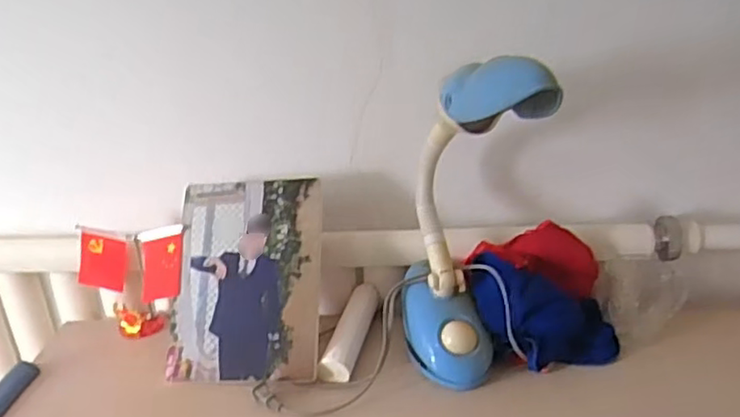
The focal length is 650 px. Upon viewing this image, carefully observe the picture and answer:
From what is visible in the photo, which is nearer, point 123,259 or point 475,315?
point 475,315

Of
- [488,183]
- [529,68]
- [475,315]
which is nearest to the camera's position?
[529,68]

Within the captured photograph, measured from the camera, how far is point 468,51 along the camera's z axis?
2.653ft

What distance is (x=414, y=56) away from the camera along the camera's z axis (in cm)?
82.2

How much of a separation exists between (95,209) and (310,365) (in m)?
0.453

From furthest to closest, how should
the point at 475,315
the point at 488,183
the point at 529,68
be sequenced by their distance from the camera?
the point at 488,183 → the point at 475,315 → the point at 529,68

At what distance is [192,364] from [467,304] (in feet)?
1.085

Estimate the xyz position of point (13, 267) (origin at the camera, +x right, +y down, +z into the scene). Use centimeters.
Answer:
(-49.8, 8.3, 90.7)

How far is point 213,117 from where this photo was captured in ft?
3.099

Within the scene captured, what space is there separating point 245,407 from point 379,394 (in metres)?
0.150

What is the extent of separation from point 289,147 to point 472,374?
0.390 m

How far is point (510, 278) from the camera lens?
2.508 feet

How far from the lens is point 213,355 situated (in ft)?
2.513

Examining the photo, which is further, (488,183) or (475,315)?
(488,183)

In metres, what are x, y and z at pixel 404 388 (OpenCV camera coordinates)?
(0.039, 0.207, 0.747)

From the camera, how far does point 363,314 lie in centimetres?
82.3

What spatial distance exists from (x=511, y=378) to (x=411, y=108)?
0.362 metres

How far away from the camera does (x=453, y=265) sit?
77.4 centimetres

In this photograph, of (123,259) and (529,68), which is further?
(123,259)

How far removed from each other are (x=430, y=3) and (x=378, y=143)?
189 mm

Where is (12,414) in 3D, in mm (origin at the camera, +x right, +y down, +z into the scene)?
(-408, 236, 742)

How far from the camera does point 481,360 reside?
2.433 ft

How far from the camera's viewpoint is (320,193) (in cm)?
81.7
